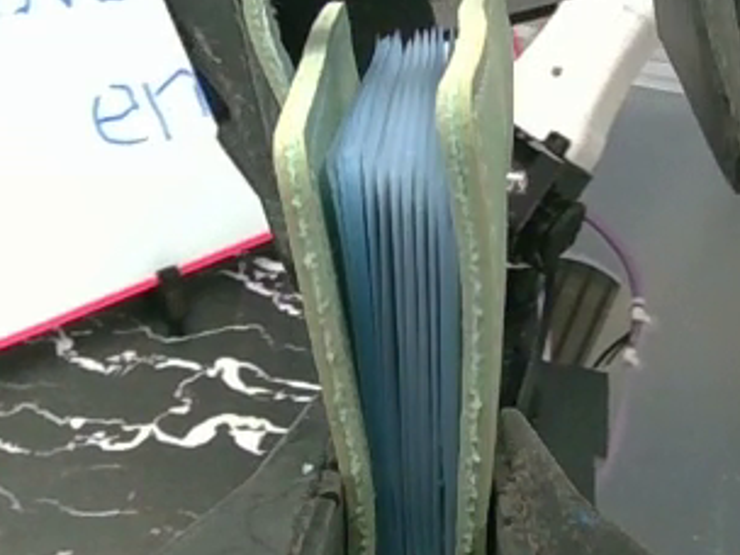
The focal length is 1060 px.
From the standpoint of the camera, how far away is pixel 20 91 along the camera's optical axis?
0.603 meters

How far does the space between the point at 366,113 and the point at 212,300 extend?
1.900 feet

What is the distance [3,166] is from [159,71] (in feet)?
0.349

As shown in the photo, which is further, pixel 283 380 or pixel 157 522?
pixel 283 380

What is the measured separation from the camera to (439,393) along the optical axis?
0.348ft

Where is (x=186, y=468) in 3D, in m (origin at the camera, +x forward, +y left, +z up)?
(0.599, 0.102, -0.108)

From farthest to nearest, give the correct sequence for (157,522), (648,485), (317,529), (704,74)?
(648,485)
(157,522)
(704,74)
(317,529)

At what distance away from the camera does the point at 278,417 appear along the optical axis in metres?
0.626

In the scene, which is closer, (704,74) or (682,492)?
(704,74)

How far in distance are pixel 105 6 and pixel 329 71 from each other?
0.545m

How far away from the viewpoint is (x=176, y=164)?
0.649 metres

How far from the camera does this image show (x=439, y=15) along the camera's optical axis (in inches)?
10.53

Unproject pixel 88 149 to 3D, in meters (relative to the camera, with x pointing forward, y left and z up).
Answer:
(0.623, 0.162, 0.074)

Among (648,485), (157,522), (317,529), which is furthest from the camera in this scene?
(648,485)

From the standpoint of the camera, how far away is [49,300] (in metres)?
0.623

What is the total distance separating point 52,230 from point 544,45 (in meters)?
0.299

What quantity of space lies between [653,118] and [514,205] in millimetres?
313

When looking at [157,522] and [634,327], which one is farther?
[634,327]

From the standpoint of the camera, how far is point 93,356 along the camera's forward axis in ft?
2.101

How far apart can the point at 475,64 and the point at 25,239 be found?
549 mm

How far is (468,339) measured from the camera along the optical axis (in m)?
0.101

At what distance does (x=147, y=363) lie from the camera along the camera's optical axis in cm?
64.1

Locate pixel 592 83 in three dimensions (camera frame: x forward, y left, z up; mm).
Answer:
(567, -122, 105)
